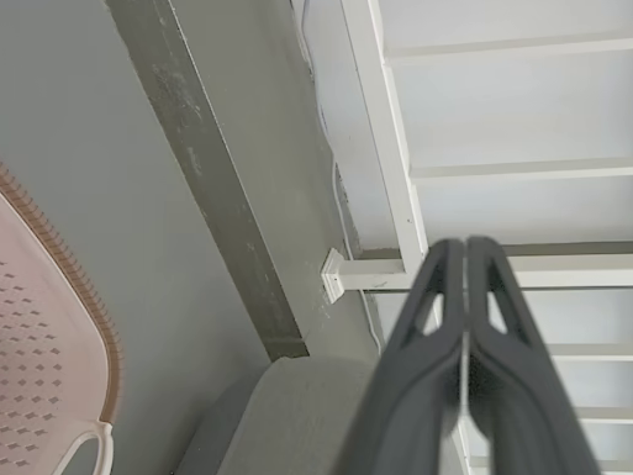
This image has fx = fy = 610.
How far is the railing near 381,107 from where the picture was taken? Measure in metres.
About 0.818 metres.

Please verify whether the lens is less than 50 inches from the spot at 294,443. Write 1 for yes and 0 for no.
1

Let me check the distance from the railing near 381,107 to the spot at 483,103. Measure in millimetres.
Close to 302 millimetres.

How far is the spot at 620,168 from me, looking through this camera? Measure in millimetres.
768 millimetres from the camera.

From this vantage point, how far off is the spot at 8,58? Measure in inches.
Roughly 23.0 inches.

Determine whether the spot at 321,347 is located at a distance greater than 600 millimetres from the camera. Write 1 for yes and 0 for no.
1

